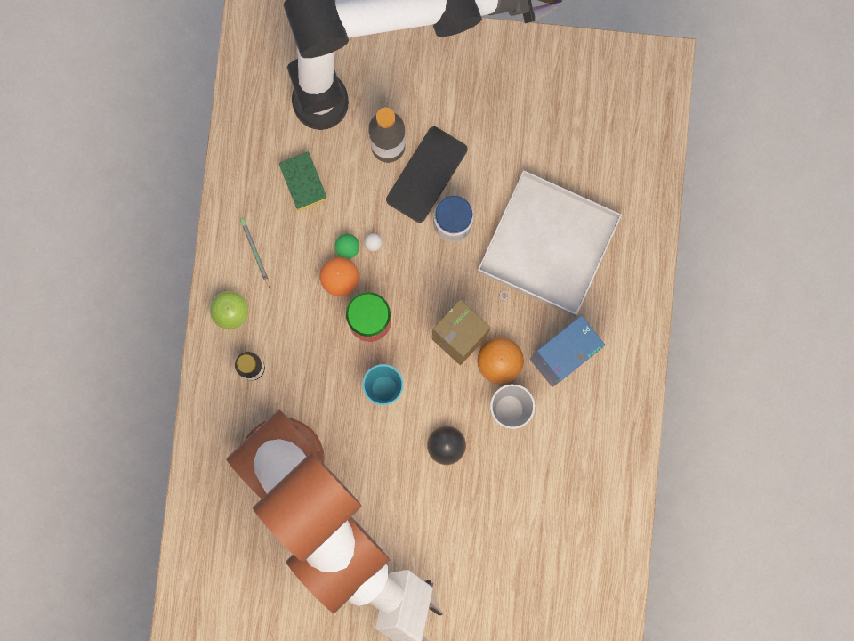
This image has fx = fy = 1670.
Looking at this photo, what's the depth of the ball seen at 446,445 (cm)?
Approx. 278cm.

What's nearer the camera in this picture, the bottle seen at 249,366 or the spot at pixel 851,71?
The bottle seen at 249,366.

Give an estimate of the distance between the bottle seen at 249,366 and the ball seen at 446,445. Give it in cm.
Approx. 35cm.

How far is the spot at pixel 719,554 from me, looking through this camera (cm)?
Approx. 355cm.

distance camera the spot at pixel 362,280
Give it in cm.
Approx. 287cm.

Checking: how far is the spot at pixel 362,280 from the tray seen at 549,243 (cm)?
Approx. 33cm.

